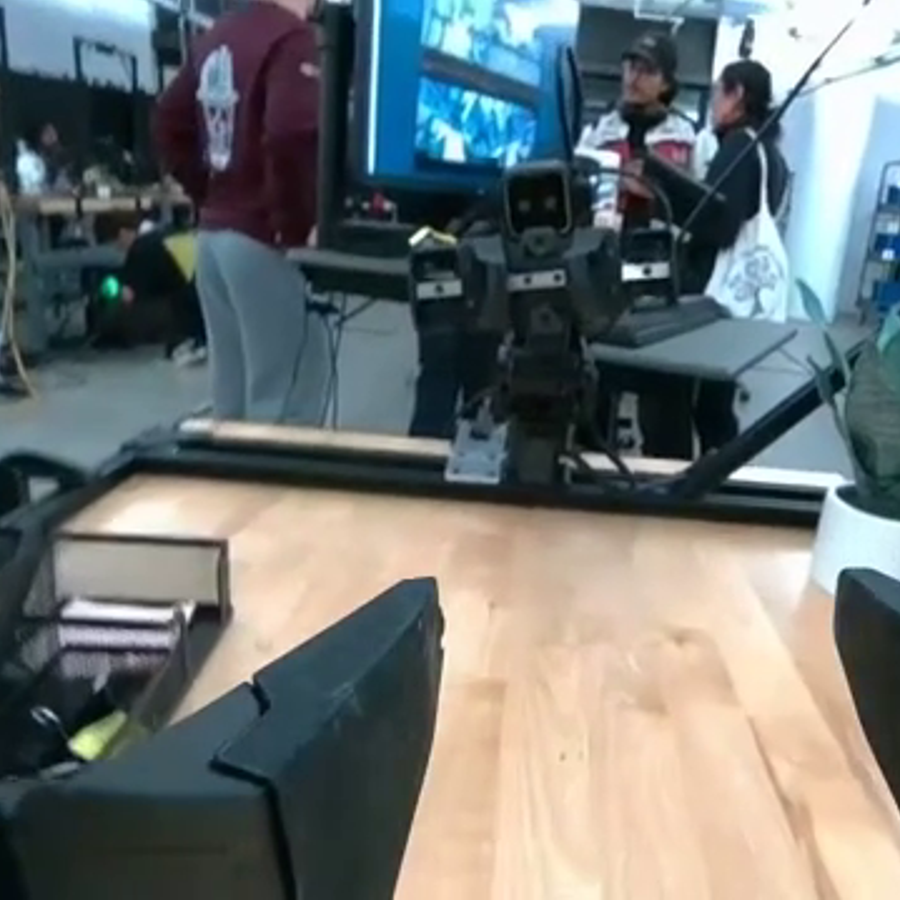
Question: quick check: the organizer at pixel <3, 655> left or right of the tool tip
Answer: left

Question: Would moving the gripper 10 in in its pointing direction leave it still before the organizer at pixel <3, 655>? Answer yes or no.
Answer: No.

